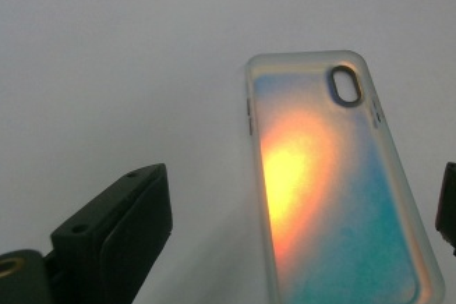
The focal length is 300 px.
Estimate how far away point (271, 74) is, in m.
0.189
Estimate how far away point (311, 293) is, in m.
0.131
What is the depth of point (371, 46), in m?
0.209
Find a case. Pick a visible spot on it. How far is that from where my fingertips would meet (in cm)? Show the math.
Where the fingertips would meet: at (298, 177), depth ≈ 11.4 cm
Case: at (339, 193), depth ≈ 15.4 cm
Ahead = object depth − fingertip depth = 15.4 − 11.4 = 4.0 cm
Right of the fingertips ≈ 2.5 cm
Down from the fingertips ≈ 1.1 cm
Straight-line distance = √(ahead² + right² + down²) = √(4.0² + 2.5² + 1.1²) = 4.8 cm
